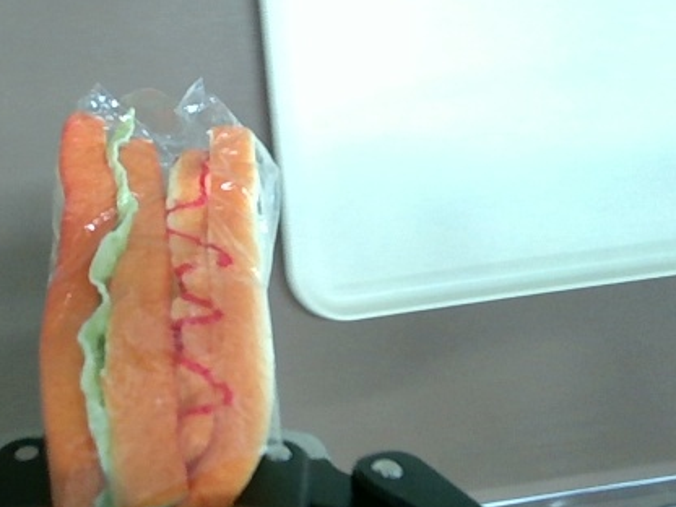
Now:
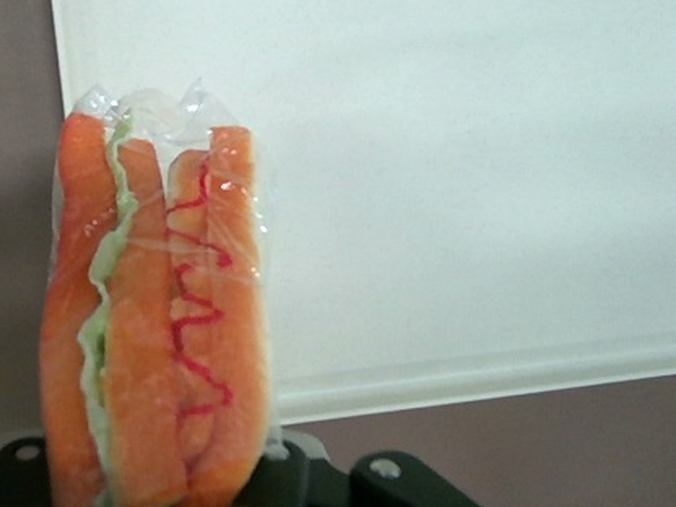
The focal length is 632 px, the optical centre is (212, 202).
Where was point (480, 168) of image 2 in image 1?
[603, 85]
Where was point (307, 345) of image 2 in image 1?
[460, 242]
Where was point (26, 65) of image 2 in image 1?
[229, 6]
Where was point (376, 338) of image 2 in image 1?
[518, 236]
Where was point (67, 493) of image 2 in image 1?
on the gripper
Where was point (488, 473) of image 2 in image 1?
[616, 358]
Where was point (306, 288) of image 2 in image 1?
[458, 192]
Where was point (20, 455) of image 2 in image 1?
on the gripper
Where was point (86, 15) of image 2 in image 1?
out of view
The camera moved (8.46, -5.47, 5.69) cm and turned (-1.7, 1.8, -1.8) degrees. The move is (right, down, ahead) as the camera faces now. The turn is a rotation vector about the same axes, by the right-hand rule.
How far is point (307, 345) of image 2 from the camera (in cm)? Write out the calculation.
Match in image 1: (460, 242)
Lens distortion: small
With the camera's turn undone = (460, 242) rotated by (1.7, -1.8, 1.8) degrees = (436, 230)
Disparity in x = 436 - 307 = 129 px
Pixels from centre = 436 - 212 = 224 px
Depth = (focal length * move right - pixels from centre * move ahead) / disparity = (632 * 8.46 - 224 * 5.69) / 129 = (5346.72 - 1274.56) / 129 = 4072.16 / 129 = 31.6 cm
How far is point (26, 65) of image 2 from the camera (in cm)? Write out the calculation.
Match in image 1: (229, 6)
Lens distortion: small
With the camera's turn undone = (229, 6) rotated by (1.7, -1.8, 1.8) degrees = (216, -14)
Disparity in x = 216 - 26 = 190 px
Pixels from centre = 216 - 212 = 4 px
Depth = (focal length * move right - pixels from centre * move ahead) / disparity = (632 * 8.46 - 4 * 5.69) / 190 = (5346.72 - 22.76) / 190 = 5323.96 / 190 = 28.0 cm
